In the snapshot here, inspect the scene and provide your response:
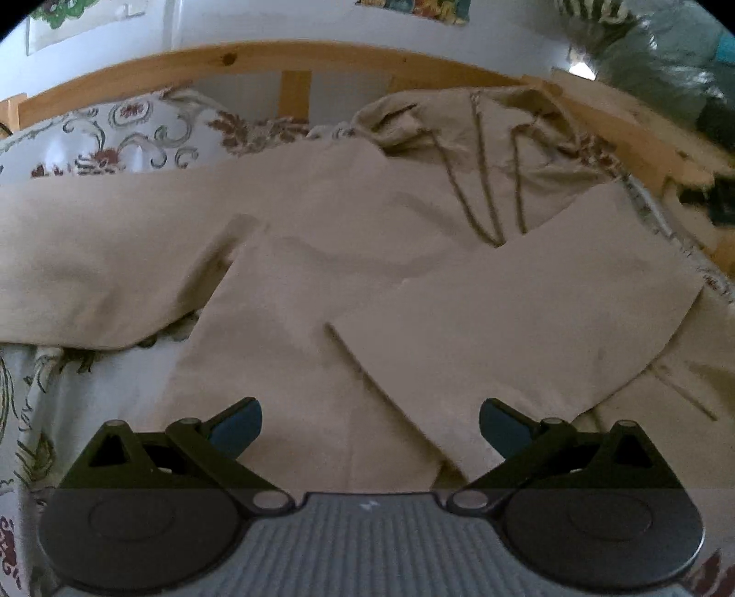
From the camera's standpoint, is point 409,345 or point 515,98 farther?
point 515,98

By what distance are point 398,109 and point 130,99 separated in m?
0.387

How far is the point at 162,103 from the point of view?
1.100 ft

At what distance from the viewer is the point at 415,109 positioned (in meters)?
0.394

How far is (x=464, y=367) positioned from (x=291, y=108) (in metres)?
0.488

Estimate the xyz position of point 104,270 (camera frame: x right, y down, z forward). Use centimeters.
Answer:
(-23.0, -4.2, 22.7)

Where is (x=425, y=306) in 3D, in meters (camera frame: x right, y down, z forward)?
(0.042, -0.009, 0.266)

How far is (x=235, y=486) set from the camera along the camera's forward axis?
0.062 metres

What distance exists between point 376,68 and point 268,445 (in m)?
0.573

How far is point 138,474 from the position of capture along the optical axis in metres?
0.057

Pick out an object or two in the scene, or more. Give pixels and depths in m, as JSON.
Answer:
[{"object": "floral pillow", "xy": [119, 133], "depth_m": 0.282}, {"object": "large beige hooded jacket", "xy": [321, 256], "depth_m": 0.280}]

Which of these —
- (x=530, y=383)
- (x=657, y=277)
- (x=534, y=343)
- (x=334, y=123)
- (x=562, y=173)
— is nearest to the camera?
(x=530, y=383)

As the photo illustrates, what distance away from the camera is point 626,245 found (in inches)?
13.47

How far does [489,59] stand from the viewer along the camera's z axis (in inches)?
21.43

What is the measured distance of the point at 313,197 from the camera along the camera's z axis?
0.341 metres

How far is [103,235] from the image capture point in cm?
23.6

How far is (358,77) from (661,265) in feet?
1.750

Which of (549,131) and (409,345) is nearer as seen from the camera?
(409,345)
